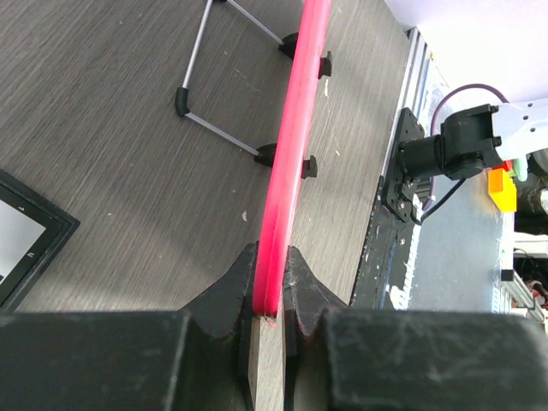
what is distance between the point at x=17, y=116 and the point at x=133, y=163
Use centimeters. 8.3 centimeters
how far is it the point at x=513, y=98 to the point at x=239, y=72
Use centimeters. 70.0 centimeters
Say the depth of the point at x=146, y=89. Use centimeters. 31.9 centimeters
Based on this photo, what's the distance between the point at x=331, y=277 and the point at x=146, y=89? Use centimeters. 29.2 centimeters
The point at x=133, y=163: less than 68 centimeters from camera? Write 1 for yes and 0 for no. 1
